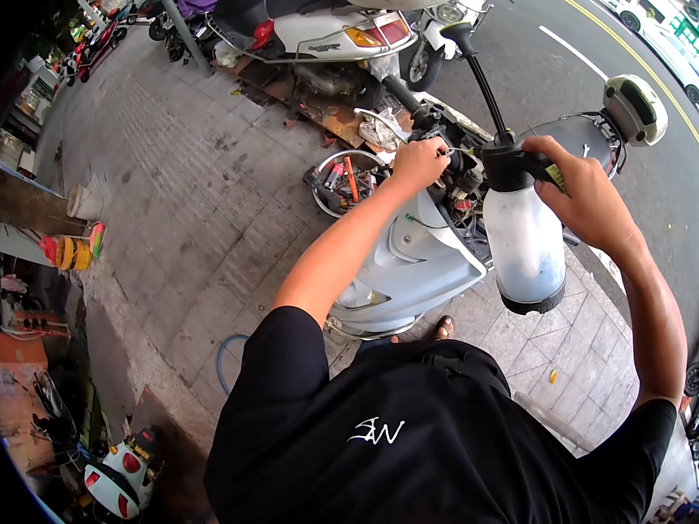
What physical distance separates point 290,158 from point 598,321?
8.321 ft

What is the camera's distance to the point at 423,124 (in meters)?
0.48

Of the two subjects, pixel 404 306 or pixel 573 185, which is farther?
pixel 404 306

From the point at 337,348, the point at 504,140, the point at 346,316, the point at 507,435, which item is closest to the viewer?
the point at 507,435

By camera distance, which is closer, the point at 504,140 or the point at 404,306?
the point at 504,140

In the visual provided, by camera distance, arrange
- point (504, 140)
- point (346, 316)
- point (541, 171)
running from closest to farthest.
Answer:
point (541, 171)
point (504, 140)
point (346, 316)

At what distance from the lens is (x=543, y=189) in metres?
0.22

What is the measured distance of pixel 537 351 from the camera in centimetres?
130.9

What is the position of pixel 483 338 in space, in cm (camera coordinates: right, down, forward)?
(72.2, 42.0, 129.5)

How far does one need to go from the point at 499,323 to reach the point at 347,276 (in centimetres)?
133.9

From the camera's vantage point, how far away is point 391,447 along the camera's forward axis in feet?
0.60

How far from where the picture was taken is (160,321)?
1.42 metres

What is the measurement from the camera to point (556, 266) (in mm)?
319

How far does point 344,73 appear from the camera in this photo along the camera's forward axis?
1149 millimetres

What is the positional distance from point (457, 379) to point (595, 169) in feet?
1.00

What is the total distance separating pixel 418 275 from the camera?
0.66 metres

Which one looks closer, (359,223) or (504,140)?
(504,140)

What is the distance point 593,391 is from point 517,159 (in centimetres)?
218.9

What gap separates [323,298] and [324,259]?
0.168ft

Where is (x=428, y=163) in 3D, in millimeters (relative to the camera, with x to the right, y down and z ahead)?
(126, -161, 403)

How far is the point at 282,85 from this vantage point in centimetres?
141.3

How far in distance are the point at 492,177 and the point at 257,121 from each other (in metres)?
1.75

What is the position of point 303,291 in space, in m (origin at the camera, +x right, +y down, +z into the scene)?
(-0.057, 0.037, 0.330)
